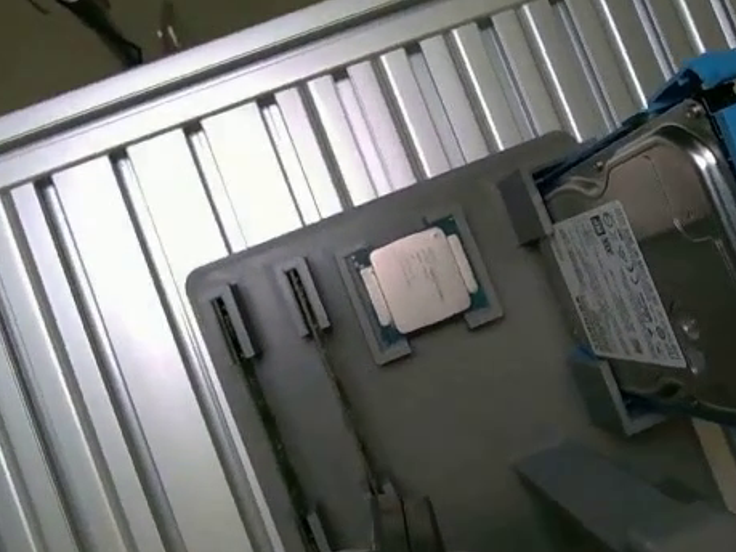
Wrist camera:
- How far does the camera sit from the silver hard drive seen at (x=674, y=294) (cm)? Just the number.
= 20.7
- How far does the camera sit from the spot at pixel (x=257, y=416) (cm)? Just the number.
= 27.9
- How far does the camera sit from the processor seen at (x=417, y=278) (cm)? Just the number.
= 29.7
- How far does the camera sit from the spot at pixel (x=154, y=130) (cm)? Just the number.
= 31.5
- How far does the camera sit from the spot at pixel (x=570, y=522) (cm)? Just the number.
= 24.2
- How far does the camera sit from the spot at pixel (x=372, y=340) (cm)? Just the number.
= 29.7
